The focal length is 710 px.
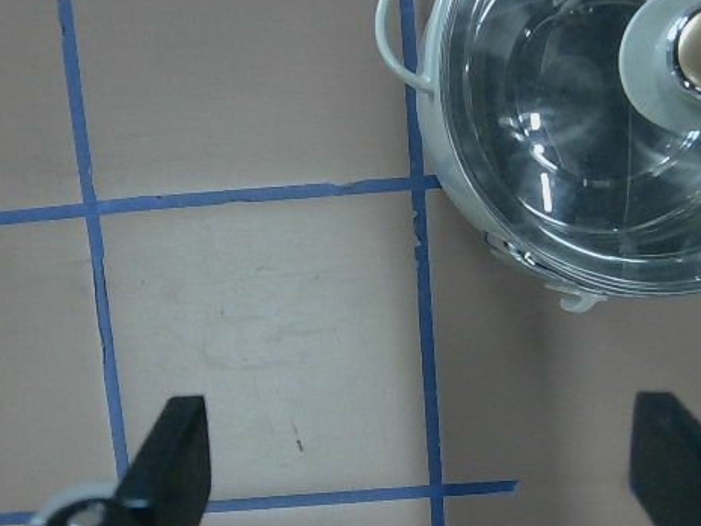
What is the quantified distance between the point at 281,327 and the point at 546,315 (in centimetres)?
19.7

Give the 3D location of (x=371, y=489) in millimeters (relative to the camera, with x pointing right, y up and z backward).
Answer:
(16, -174, -548)

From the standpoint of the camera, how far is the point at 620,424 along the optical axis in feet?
1.752

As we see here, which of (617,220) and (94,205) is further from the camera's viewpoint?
(94,205)

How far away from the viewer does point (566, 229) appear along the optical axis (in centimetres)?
43.2

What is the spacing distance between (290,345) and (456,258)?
13.9 centimetres

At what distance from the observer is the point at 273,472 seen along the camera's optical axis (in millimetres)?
548

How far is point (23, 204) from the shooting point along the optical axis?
1.702 feet

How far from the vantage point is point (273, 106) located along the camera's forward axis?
1.647 ft

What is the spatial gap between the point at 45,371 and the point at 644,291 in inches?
16.74

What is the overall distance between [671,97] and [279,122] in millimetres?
273

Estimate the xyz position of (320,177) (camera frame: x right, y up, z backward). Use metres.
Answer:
(-0.022, 0.062, -0.509)

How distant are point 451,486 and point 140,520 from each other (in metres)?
0.468

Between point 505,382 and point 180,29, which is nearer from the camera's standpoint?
point 180,29

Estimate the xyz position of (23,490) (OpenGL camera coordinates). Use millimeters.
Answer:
(-252, -176, -555)

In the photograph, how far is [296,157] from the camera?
0.508 meters

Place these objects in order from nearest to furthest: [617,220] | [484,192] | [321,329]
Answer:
[484,192] → [617,220] → [321,329]

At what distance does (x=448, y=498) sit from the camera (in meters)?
0.547

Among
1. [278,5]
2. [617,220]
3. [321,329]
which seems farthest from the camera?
[321,329]

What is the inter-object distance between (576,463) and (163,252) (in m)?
0.350

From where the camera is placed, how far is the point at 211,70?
49.9 cm

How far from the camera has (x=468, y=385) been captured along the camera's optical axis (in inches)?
20.94

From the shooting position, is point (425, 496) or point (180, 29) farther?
point (425, 496)
